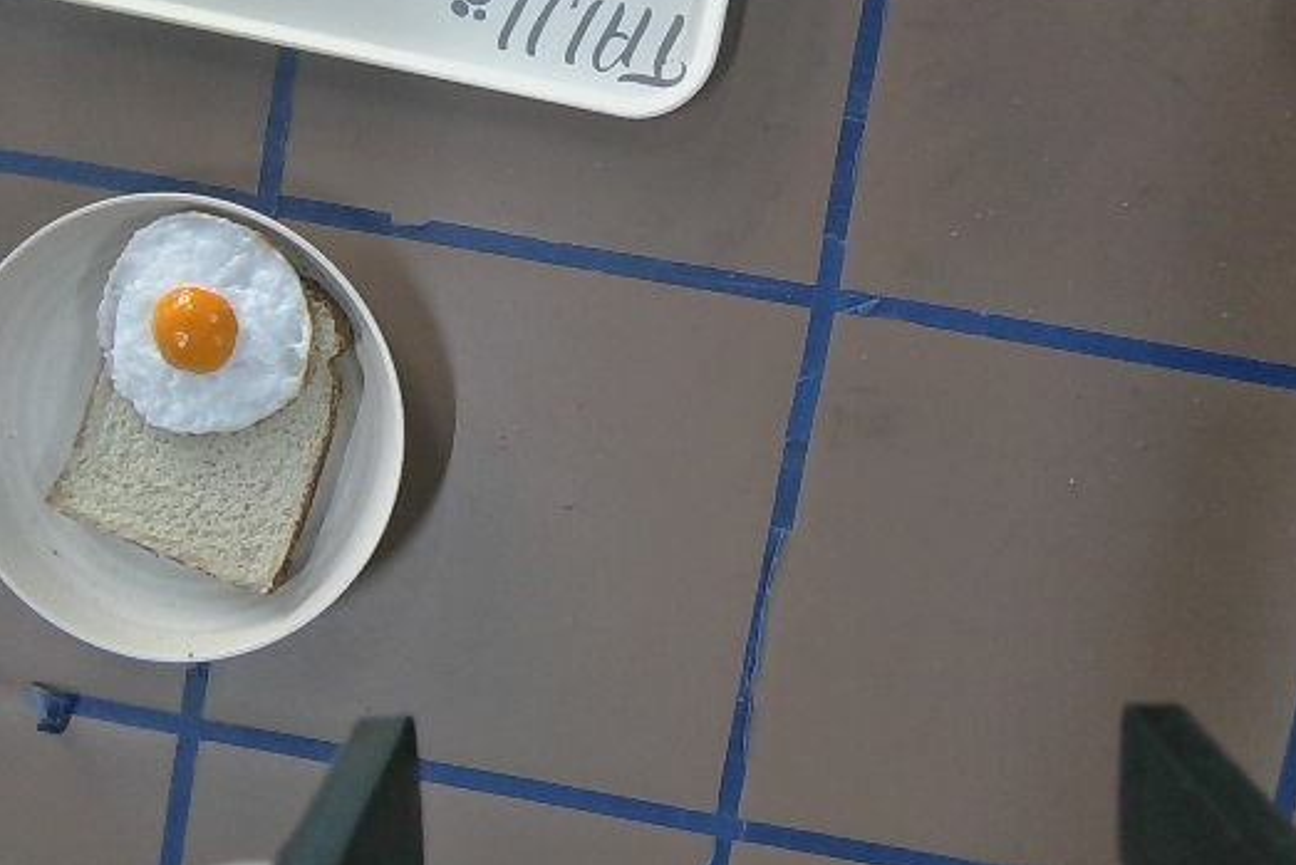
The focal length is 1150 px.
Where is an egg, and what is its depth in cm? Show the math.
Pixel: (206, 330)
Edges: (204, 214), (204, 432)
Size in pixels = 432 − 214 = 218 px
Real size ≈ 9.0 cm
Distance from the camera = focal length × real size ÷ size in pixels = 1150 × 9.0 ÷ 218 = 47.5 cm
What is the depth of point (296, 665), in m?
0.510
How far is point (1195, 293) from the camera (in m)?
0.481
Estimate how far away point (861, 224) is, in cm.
48.5
